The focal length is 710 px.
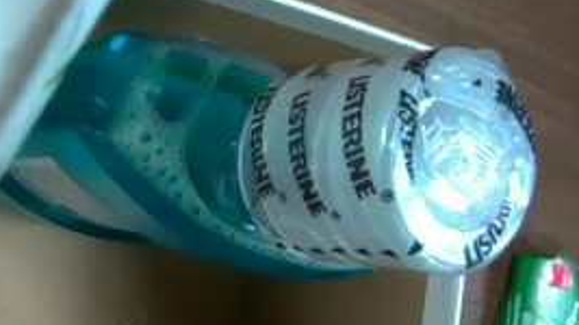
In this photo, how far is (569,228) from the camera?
419 millimetres

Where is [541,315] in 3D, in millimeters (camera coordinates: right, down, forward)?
(120, 75, 366)

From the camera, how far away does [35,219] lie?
23.6 centimetres

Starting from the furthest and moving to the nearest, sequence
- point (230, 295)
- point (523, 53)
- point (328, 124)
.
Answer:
point (523, 53)
point (230, 295)
point (328, 124)

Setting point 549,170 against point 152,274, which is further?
point 549,170

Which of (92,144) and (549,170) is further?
(549,170)

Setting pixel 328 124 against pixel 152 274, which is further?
pixel 152 274

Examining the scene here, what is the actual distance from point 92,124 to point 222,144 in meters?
0.029

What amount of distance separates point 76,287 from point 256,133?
16.1 centimetres

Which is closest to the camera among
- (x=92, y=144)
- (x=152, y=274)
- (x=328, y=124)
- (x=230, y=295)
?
(x=328, y=124)

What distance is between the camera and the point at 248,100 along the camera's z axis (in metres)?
0.115

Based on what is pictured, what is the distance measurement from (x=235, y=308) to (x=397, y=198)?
0.205 metres

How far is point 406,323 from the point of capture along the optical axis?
21.4cm

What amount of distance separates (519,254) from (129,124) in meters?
0.313

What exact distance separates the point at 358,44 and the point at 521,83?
0.229 meters

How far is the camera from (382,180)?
9.2 cm

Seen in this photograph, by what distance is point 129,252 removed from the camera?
257 millimetres

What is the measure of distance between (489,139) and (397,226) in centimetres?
1.8

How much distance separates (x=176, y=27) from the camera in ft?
0.553

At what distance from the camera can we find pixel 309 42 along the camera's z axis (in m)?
0.186

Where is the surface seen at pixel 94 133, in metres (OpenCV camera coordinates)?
(-0.036, -0.005, 0.127)

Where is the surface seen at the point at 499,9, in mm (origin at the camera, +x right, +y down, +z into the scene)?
(105, -78, 386)

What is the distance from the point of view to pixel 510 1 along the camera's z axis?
0.391m
